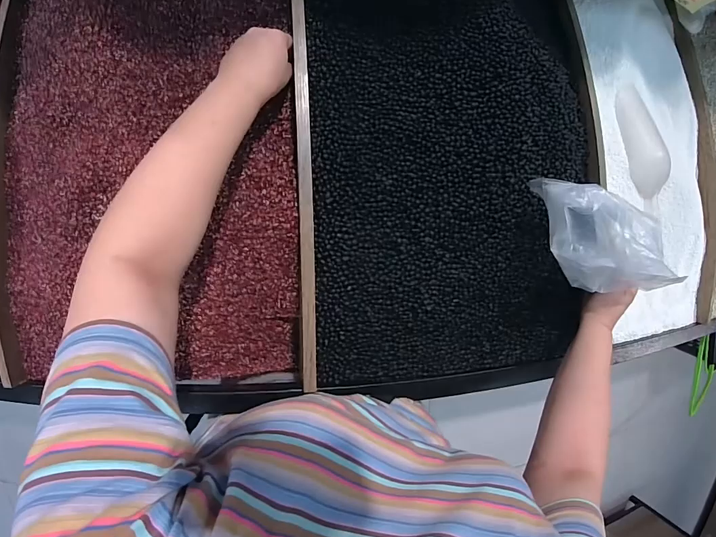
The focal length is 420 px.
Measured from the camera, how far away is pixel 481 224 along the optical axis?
0.472m

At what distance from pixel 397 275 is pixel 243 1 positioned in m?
0.388

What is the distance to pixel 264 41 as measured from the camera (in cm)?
37.2

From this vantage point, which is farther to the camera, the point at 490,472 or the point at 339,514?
the point at 490,472

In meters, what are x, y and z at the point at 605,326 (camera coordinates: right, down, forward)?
(0.325, 0.074, 0.470)

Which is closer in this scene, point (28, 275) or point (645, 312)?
point (28, 275)

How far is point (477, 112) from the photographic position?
17.47 inches

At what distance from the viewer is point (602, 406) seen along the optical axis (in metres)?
0.401

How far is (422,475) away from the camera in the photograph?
285 millimetres

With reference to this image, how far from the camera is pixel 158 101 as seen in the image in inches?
16.35

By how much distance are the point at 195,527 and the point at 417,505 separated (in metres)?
0.143

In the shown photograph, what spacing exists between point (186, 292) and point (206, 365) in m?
0.107

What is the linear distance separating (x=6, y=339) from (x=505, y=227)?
636 mm

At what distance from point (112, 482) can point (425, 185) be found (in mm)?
415

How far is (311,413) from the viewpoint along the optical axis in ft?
0.959

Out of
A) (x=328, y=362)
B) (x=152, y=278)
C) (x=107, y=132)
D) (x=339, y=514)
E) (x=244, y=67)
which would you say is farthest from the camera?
(x=328, y=362)

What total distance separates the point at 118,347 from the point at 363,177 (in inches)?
12.86

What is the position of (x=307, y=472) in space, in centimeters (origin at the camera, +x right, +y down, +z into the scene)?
(-2.9, 13.0, 24.3)

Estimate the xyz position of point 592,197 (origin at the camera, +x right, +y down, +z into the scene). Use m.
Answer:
(0.246, -0.071, 0.379)

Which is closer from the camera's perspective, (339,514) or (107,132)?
(339,514)

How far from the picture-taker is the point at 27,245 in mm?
393

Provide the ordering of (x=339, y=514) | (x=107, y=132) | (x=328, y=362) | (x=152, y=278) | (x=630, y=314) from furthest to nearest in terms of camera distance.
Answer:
1. (x=630, y=314)
2. (x=328, y=362)
3. (x=107, y=132)
4. (x=152, y=278)
5. (x=339, y=514)

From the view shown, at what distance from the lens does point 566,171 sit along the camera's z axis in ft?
1.583
